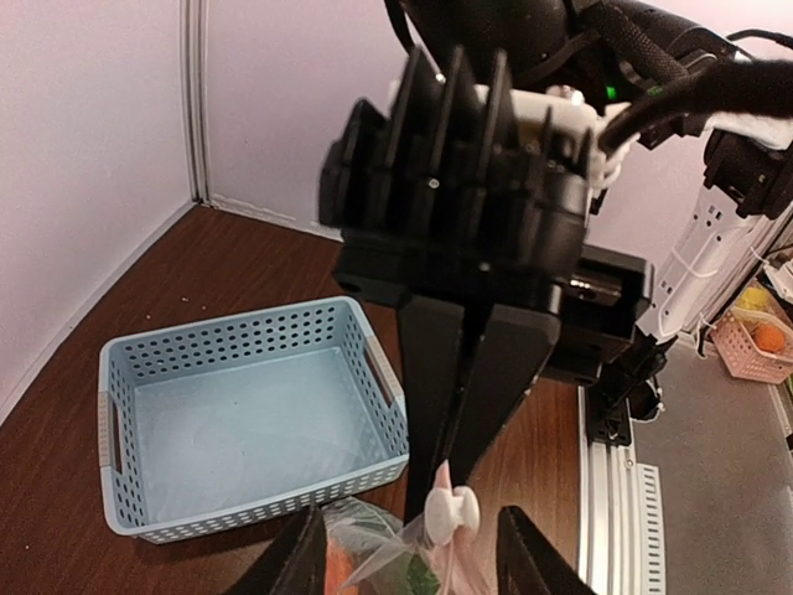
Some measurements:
<question>How far should the hand move laterally to line up with the basket at (240, 420)?</question>
<answer>Left 18.9cm.</answer>
<question>Project the fingertip-to-basket at (240, 420) vector onto the approach axis: how long is it?</question>
<answer>27.3cm.</answer>
